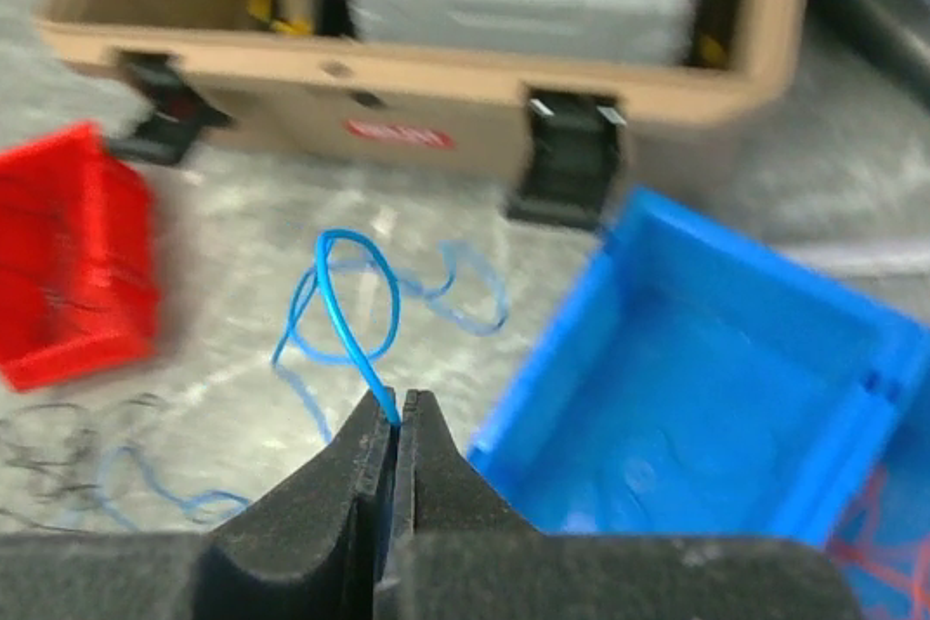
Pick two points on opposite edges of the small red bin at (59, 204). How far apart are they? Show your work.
Actual size ~ 18.7 cm
Opposite edges: (49, 136), (66, 379)
Size in pixels = sqrt((66 - 49)**2 + (379 - 136)**2) = 244 px
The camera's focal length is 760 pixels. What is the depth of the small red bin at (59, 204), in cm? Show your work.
Depth = focal length * actual size / size in pixels = 760 * 18.7 / 244 = 58.2 cm
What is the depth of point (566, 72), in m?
0.370
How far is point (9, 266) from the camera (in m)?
0.594
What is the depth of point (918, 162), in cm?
48.5
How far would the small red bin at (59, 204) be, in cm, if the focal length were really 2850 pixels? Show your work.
Depth = focal length * actual size / size in pixels = 2850 * 18.7 / 244 = 218.4 cm
